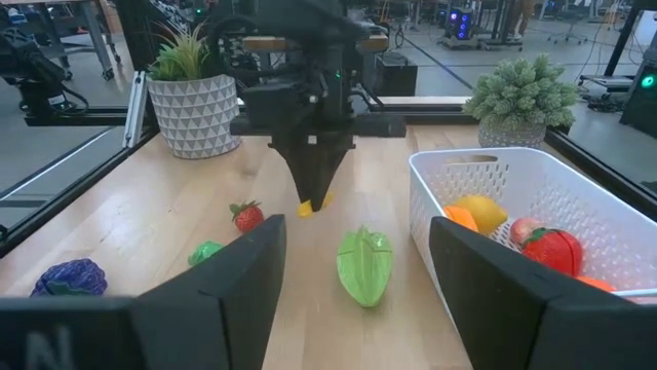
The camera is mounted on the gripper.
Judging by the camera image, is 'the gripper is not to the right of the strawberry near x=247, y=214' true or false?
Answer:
False.
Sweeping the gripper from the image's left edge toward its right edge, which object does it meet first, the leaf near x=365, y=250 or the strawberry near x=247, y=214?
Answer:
The strawberry.
